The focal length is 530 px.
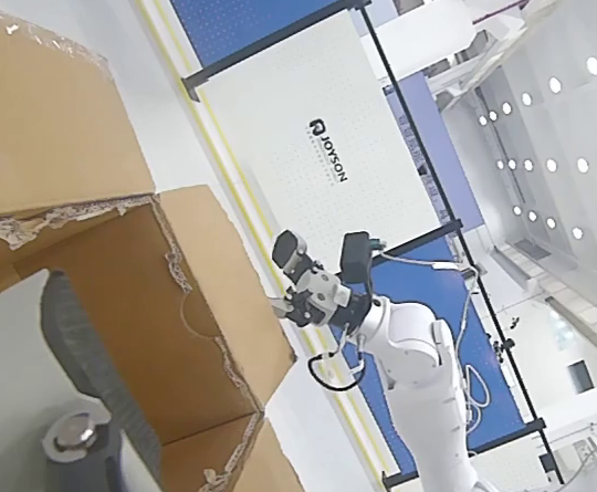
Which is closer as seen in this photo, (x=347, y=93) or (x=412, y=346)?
(x=412, y=346)

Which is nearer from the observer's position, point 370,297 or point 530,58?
point 370,297

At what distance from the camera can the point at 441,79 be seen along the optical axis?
270.00 inches

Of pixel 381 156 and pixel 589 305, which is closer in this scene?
pixel 381 156

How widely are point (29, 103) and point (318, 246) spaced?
9.888ft

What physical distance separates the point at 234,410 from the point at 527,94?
748.8 cm

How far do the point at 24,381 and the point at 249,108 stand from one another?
3.299 m

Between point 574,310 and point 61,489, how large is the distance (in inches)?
290.60

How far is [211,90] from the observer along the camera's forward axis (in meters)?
3.321

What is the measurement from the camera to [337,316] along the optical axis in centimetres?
69.3

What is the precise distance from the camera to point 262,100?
3254mm

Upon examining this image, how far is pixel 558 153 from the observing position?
689.6 centimetres

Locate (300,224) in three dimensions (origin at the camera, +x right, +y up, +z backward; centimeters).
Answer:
(1.5, 12.7, -334.3)

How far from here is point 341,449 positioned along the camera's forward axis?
315.2 centimetres

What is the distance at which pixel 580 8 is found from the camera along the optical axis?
5.816 metres

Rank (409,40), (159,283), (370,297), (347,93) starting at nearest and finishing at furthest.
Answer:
(159,283)
(370,297)
(347,93)
(409,40)

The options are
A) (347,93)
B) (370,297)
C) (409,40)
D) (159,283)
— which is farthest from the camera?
(409,40)

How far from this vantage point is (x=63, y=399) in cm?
10.0

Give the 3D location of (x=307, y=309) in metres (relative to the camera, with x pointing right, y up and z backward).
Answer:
(0.012, -0.082, -0.691)

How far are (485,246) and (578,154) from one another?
5.880 feet

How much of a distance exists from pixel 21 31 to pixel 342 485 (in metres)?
2.939

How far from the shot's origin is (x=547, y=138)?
6.914 metres

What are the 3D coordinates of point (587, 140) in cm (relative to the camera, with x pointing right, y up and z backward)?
(375.3, 139.8, -649.6)
